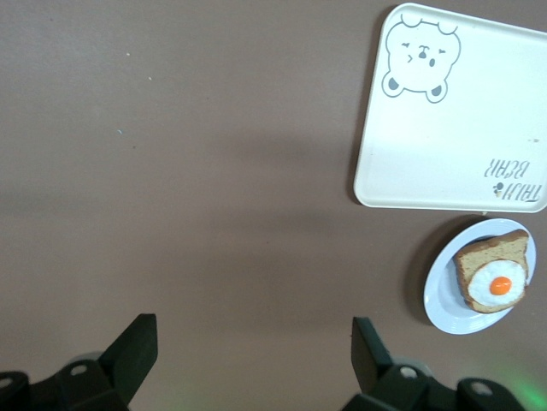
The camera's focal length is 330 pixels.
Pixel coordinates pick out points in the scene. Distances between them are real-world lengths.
Going straight from the spot at pixel (428, 338) to the spot at pixel (304, 205) covers 379 millimeters.
From the camera's viewpoint, the closer of the spot at pixel (258, 223) and the spot at pixel (428, 338) is the spot at pixel (258, 223).
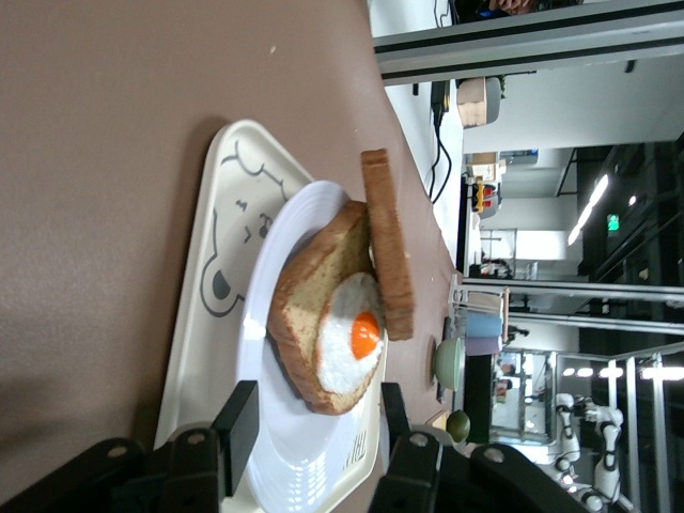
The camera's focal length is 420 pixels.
Going straight from the spot at pixel (106, 107) to the spot at pixel (422, 315) covers 778 millimeters.
From the camera's viewpoint, the closer of the spot at pixel (448, 475) and the spot at pixel (422, 315) is the spot at pixel (448, 475).
